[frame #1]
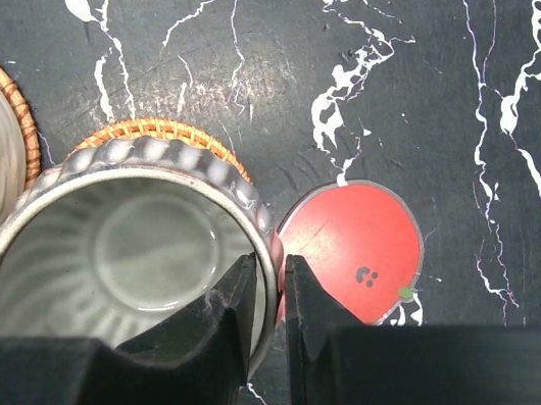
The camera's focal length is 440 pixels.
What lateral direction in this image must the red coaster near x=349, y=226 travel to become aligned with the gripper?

left

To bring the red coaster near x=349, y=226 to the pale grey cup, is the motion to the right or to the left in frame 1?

left

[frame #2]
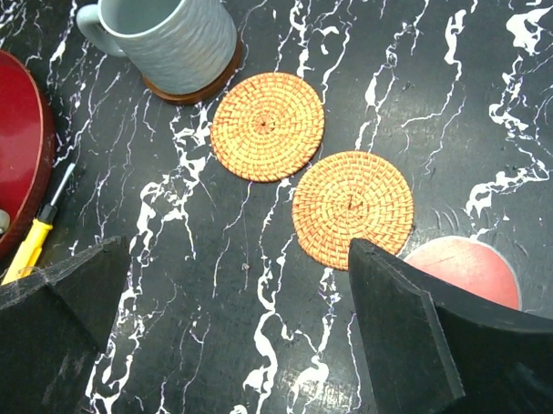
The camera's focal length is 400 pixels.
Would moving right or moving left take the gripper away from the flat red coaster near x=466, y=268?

left

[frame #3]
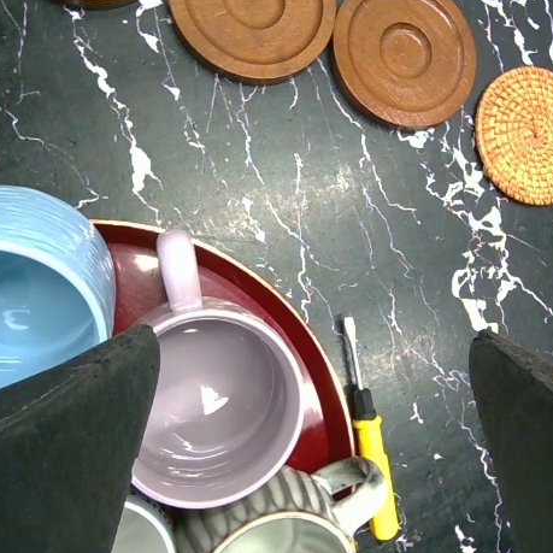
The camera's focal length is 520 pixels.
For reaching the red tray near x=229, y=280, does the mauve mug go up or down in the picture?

up

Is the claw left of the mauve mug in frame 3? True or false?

False.

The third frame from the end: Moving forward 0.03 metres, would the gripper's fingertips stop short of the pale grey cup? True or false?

True.

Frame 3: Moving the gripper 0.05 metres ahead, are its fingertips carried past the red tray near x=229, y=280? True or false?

False.

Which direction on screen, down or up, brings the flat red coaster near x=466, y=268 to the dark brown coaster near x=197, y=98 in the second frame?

up

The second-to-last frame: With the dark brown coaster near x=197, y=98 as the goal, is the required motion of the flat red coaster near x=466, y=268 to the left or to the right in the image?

left

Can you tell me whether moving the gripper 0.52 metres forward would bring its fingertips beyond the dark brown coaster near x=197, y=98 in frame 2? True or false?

True.

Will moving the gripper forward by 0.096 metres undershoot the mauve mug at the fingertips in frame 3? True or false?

False.

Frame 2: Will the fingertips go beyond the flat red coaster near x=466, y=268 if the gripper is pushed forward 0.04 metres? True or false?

False.

